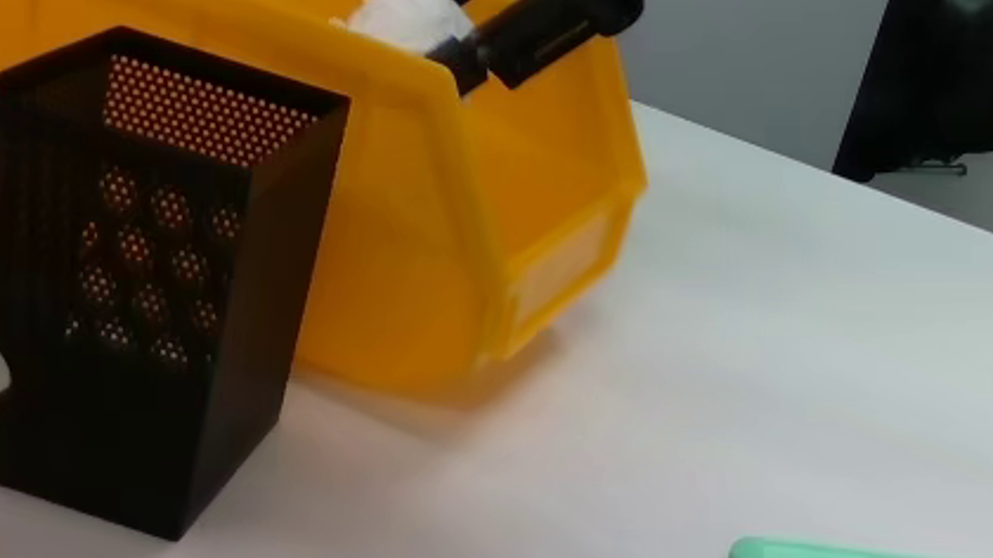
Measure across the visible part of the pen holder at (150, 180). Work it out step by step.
Physical span ≈ 12.9 cm
Edges: (73, 508), (175, 46)
Span in the image = √((175 - 73)² + (508 - 46)²) = 473 px
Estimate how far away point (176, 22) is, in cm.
45.1
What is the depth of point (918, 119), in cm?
233.7
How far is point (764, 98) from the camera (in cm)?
113.3
